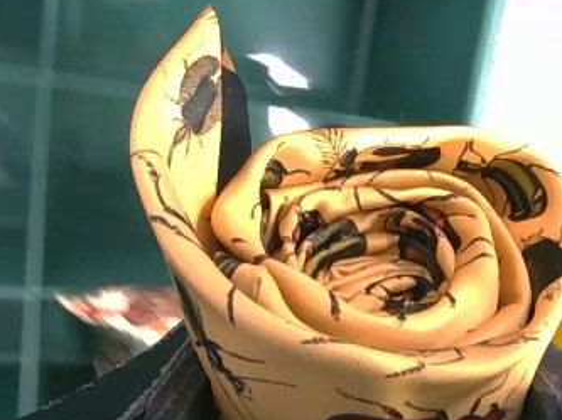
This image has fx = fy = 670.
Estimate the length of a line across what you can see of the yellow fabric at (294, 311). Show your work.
True size ≈ 5.1 cm
Edges: (166, 256), (518, 408)
Size in pixels = √((518 − 166)² + (408 − 256)²) = 383 px
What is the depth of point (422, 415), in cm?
8.3
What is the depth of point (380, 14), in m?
0.255
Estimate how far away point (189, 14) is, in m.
0.241
